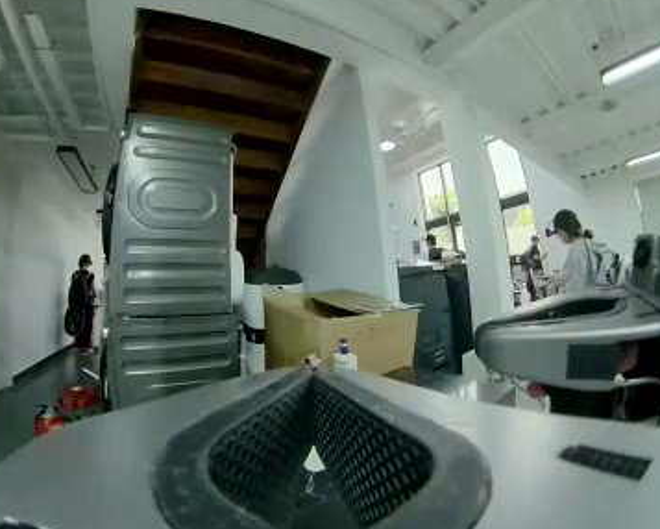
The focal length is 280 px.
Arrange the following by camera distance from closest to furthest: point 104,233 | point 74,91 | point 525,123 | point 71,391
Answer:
point 104,233 → point 71,391 → point 74,91 → point 525,123

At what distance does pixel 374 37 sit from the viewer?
1346 millimetres

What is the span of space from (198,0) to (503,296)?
8.035ft

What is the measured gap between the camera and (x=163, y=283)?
931mm

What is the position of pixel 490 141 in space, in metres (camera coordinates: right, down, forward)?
(3.860, -2.817, 5.792)

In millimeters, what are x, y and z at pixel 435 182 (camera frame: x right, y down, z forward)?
(2365, -1792, 5877)

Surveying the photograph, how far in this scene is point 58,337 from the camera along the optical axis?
257.5 centimetres

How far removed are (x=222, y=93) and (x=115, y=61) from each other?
714 mm

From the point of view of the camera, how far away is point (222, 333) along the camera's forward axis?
41.11 inches

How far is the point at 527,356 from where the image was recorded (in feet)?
0.436

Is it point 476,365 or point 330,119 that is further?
point 330,119

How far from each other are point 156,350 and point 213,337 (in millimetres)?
221

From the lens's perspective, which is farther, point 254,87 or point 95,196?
point 95,196

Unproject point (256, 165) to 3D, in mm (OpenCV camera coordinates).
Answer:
(-576, -776, 2046)

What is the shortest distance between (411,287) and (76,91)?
2947 millimetres

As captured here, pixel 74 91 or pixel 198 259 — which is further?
pixel 74 91

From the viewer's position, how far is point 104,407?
805 millimetres

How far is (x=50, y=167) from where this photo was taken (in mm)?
2116

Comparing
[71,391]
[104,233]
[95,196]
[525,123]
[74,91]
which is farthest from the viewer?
[95,196]

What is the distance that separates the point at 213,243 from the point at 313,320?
1.629ft

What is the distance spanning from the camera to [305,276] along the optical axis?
2100mm

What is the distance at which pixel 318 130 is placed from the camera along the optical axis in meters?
1.911

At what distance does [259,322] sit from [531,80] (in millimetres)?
3047
